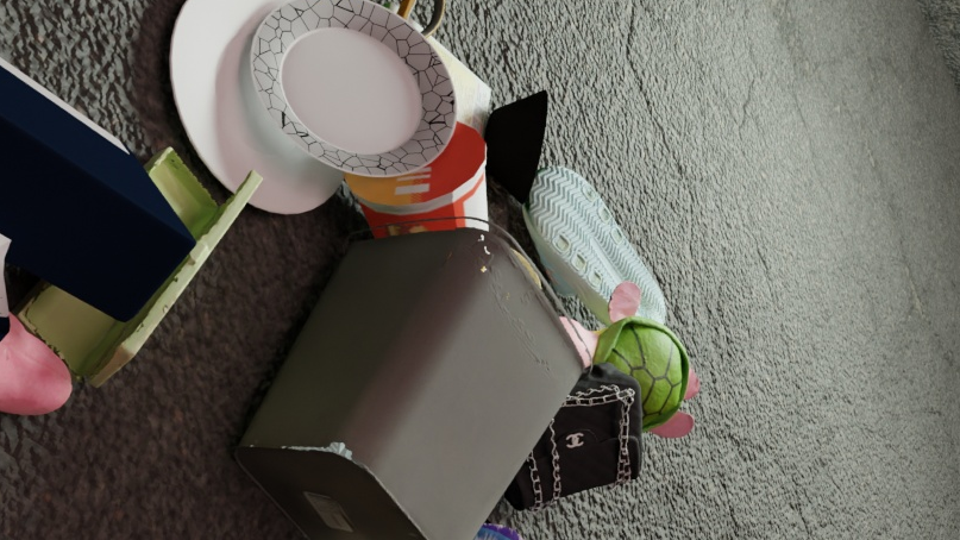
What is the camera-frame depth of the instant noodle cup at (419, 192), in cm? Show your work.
Edges: (344, 179), (486, 179)
Physical size across the line of sight ≈ 12.7 cm
Size in pixels = 486 − 344 = 142 px
Focal length ≈ 1090 px
Distance = focal length × physical size / size in pixels = 1090 × 12.7 / 142 = 97.5 cm
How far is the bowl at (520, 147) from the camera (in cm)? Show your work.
Edges: (538, 91), (520, 203)
Physical size across the line of sight ≈ 12.0 cm
Size in pixels = √((538 − 520)² + (203 − 91)²) = 113 px
Distance = focal length × physical size / size in pixels = 1090 × 12.0 / 113 = 115.8 cm
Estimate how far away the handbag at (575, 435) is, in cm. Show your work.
Edges: (612, 366), (518, 510)
Physical size across the line of sight ≈ 16.7 cm
Size in pixels = √((612 − 518)² + (510 − 366)²) = 172 px
Distance = focal length × physical size / size in pixels = 1090 × 16.7 / 172 = 105.8 cm
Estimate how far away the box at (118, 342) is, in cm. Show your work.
Edges: (253, 171), (74, 374)
Physical size across the line of sight ≈ 19.1 cm
Size in pixels = √((253 − 74)² + (374 − 171)²) = 271 px
Distance = focal length × physical size / size in pixels = 1090 × 19.1 / 271 = 76.8 cm
